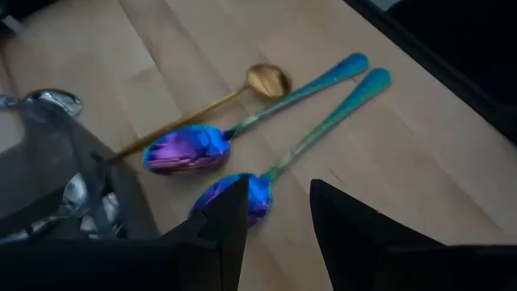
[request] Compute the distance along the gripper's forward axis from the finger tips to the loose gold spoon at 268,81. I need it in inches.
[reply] about 5.3in
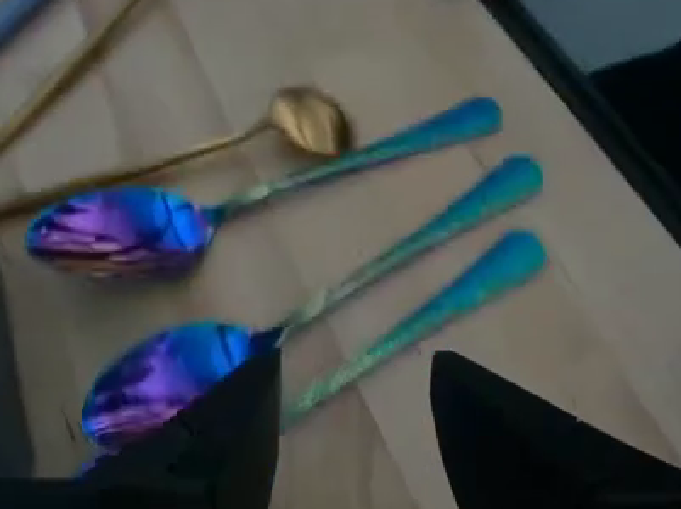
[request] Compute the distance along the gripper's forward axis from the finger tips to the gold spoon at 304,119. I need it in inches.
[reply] about 5.7in
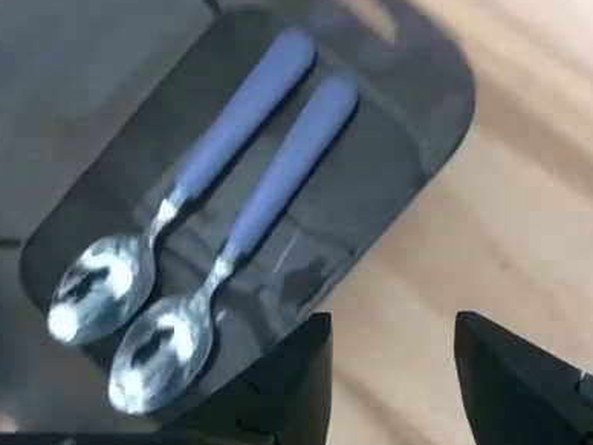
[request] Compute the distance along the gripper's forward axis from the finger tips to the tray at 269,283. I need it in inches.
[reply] about 4.1in
